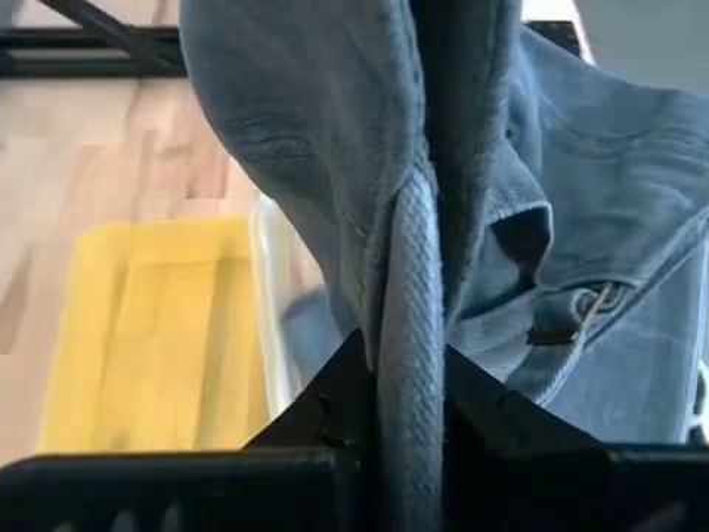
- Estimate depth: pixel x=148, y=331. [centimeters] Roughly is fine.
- 45 cm
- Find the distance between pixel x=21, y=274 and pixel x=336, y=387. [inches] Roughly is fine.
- 21 in
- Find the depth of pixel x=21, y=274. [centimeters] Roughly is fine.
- 48 cm
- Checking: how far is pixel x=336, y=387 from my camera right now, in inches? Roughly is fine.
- 3 in
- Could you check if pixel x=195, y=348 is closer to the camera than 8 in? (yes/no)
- no
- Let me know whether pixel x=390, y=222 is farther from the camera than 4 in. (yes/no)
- no
